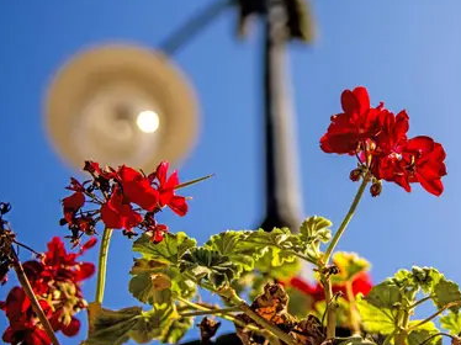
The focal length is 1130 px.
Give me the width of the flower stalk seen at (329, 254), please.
4 mm
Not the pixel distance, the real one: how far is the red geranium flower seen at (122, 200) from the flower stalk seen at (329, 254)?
approx 113 mm
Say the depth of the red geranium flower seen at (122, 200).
Around 599 mm.
